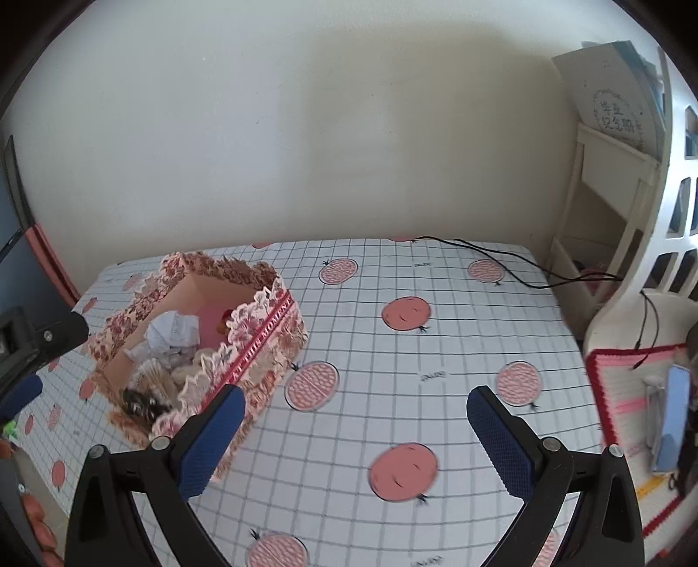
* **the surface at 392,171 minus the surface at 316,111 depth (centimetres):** 7.2
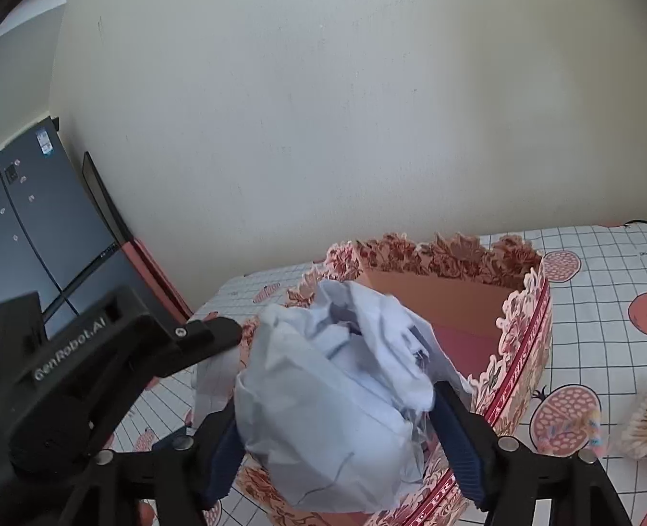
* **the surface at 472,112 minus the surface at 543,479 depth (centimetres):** 33.3
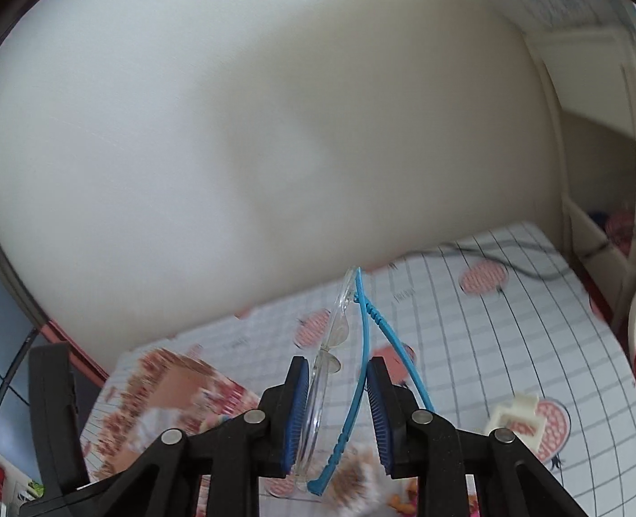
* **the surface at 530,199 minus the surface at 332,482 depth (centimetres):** 18.1
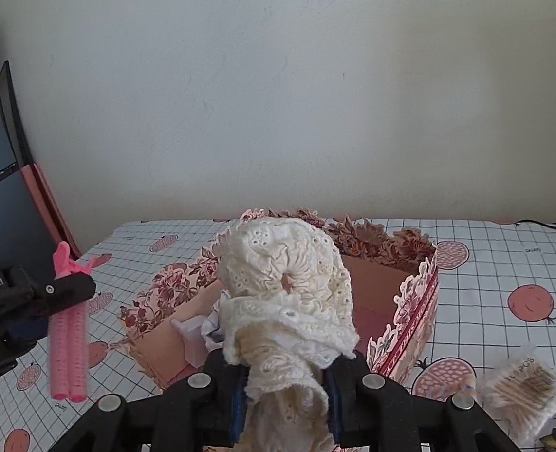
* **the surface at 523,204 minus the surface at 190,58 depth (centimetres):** -16.3
